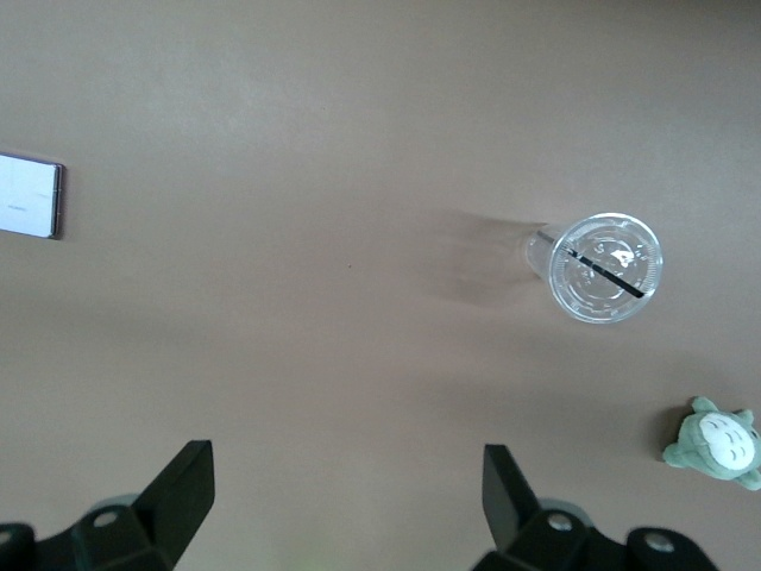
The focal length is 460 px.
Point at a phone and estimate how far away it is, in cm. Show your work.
Position in the image: (27, 194)
Edge pixels: (26, 234), (33, 158)
Size in pixels = √((33 - 26)² + (234 - 158)²) = 76 px
Real size ≈ 8.7 cm
Distance = focal length · real size / size in pixels = 460 · 8.7 / 76 = 52.7 cm
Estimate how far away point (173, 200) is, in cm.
53.0
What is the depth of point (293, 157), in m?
0.519
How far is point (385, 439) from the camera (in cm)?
58.5
